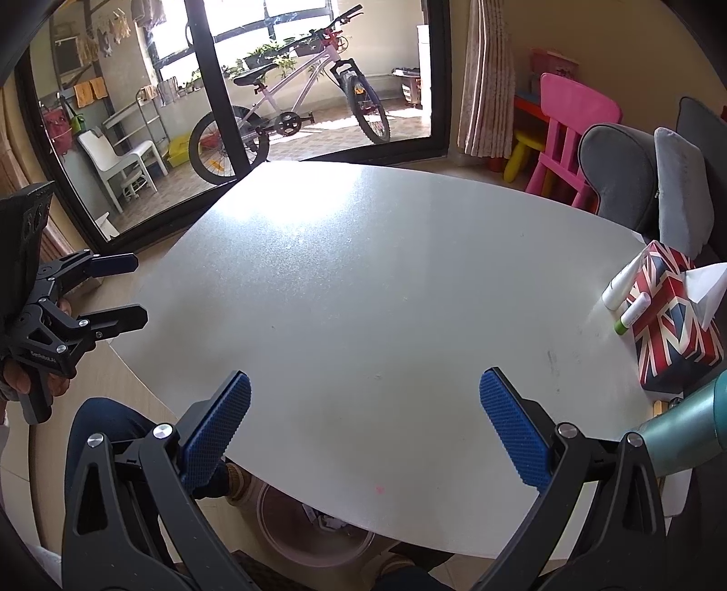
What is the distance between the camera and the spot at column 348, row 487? about 0.200 m
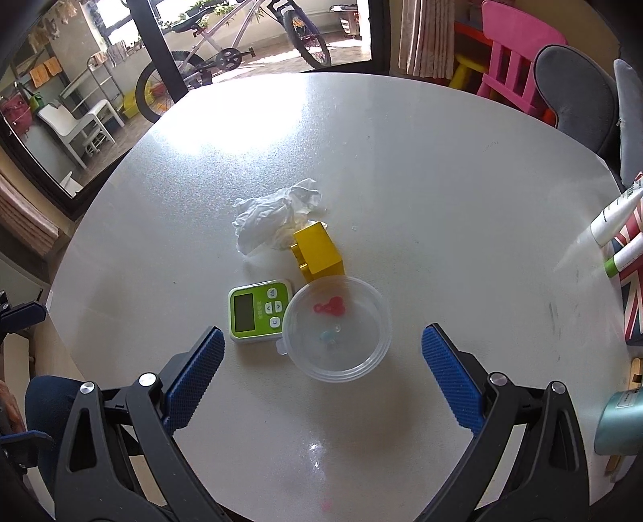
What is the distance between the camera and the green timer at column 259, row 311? about 0.157 m
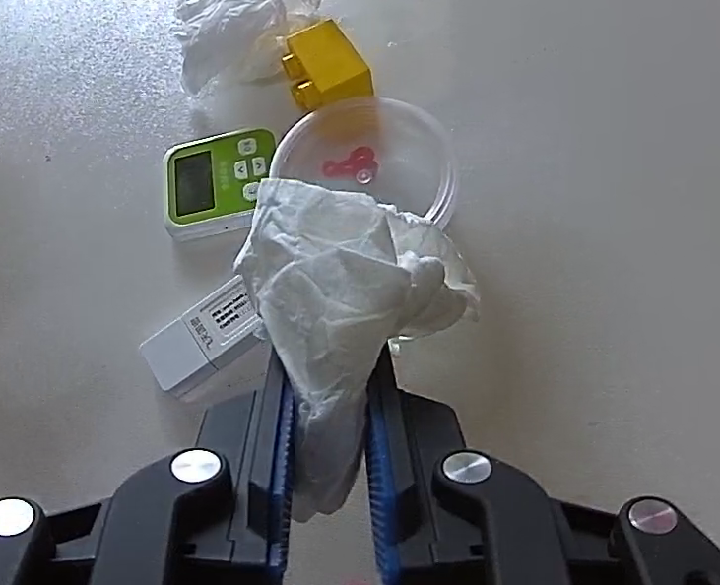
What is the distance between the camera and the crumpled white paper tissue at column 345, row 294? about 0.104 m
